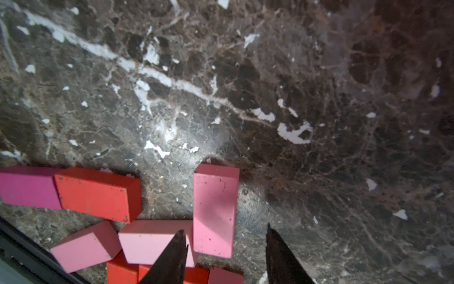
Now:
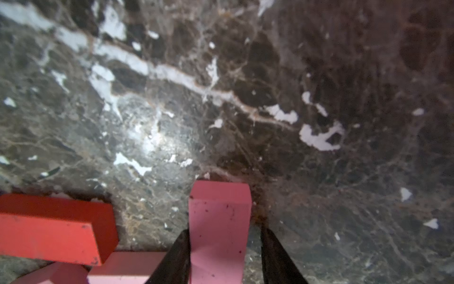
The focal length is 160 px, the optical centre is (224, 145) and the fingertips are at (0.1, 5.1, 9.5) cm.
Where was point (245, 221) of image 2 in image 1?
[234, 193]
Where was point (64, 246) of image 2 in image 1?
[107, 205]
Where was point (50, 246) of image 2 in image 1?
[98, 205]
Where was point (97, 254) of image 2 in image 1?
[127, 213]
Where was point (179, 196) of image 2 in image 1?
[188, 175]
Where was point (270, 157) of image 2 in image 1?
[255, 147]
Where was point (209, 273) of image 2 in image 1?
[206, 237]
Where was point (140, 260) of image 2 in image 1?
[156, 224]
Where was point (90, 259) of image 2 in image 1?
[123, 217]
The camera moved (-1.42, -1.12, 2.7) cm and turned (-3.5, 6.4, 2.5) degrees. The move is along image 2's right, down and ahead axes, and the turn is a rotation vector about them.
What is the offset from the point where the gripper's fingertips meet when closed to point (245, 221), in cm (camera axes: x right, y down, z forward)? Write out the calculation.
Match in image 1: (234, 193)
Lens distortion: small
Corrected for the turn = (234, 193) rotated by (3.5, -6.4, -2.5) degrees = (218, 182)
Parallax in y = 182 - 221 = -39 px
Pixels from centre = 182 - 145 = 37 px
Depth = (focal length * move down - pixels from centre * move ahead) / parallax = (160 * (-1.12) - 37 * 2.7) / (-39) = (-179.2 - 99.9) / (-39) = -279.1 / (-39) = 7.2 cm
Right of the camera ~ 0.9 cm
Down from the camera ~ 3.2 cm
Offset = (right, down, depth) - fingertips = (0.9, 3.2, 7.2) - (0.1, 5.1, 9.5) = (0.8, -1.9, -2.3) cm
Between the fingers? no
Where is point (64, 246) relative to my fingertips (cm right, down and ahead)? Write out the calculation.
Match in image 1: (107, 205)
Lens distortion: small
Corrected for the turn = (107, 205) rotated by (3.5, -6.4, -2.5) degrees = (83, 205)
Parallax in y = 205 - 246 = -41 px
Pixels from centre = 205 - 145 = 60 px
Depth = (focal length * move down - pixels from centre * move ahead) / parallax = (160 * (-1.12) - 60 * 2.7) / (-41) = (-179.2 - 162) / (-41) = -341.2 / (-41) = 8.3 cm
Right of the camera ~ -8.4 cm
Down from the camera ~ 4.9 cm
Offset = (right, down, depth) - fingertips = (-8.4, 4.9, 8.3) - (0.1, 5.1, 9.5) = (-8.5, -0.2, -1.2) cm
Between the fingers? no
